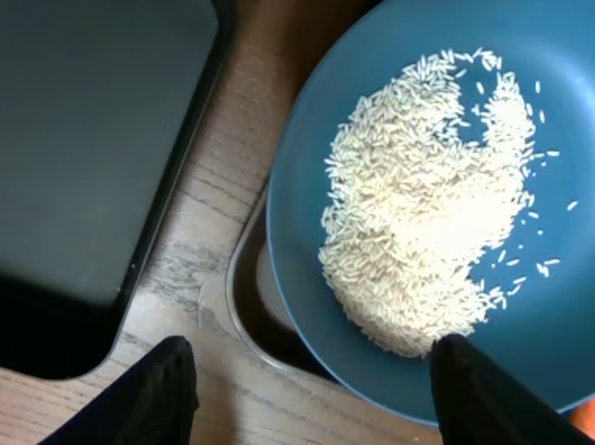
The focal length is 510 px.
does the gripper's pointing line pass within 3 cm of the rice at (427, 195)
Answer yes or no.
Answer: no
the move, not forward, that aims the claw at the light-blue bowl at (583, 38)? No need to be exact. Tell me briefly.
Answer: Correction is 12 cm to the right and 3 cm up.
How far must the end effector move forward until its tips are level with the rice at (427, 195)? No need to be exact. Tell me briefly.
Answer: Roughly 15 cm.
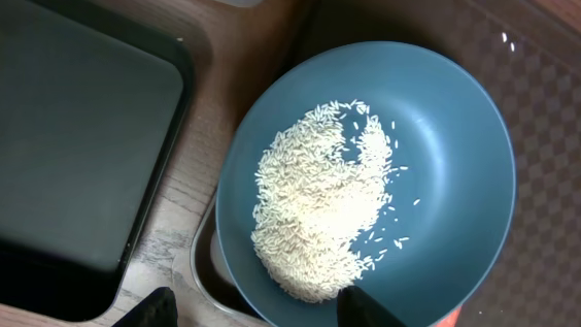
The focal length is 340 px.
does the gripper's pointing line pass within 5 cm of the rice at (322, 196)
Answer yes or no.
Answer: no
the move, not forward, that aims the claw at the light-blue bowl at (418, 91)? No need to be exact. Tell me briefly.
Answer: Correction is 11 cm to the right and 3 cm up.
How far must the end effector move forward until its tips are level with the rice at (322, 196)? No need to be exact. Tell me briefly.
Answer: Roughly 15 cm.
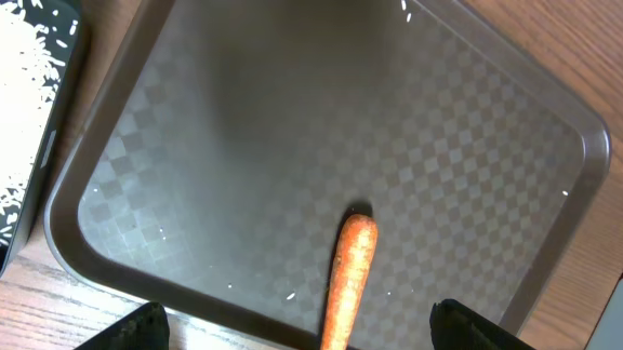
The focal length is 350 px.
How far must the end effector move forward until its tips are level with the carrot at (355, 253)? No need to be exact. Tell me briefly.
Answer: Roughly 15 cm.
